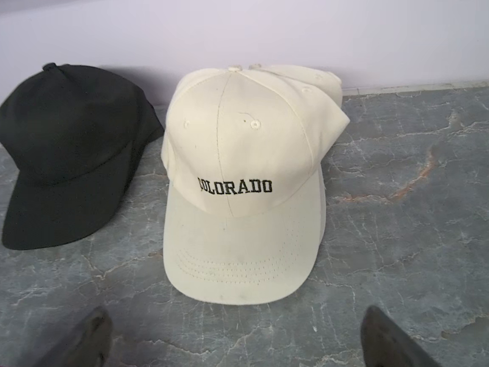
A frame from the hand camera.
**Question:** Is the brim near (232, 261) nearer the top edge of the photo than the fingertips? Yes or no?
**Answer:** yes

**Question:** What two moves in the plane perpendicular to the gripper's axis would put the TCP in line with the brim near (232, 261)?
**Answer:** 0.2 centimeters left, 11.5 centimeters down

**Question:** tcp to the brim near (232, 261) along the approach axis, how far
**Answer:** about 14.6 centimeters

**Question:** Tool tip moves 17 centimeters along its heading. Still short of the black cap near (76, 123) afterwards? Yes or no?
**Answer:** yes

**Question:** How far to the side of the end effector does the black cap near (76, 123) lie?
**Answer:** 18.6 centimeters left

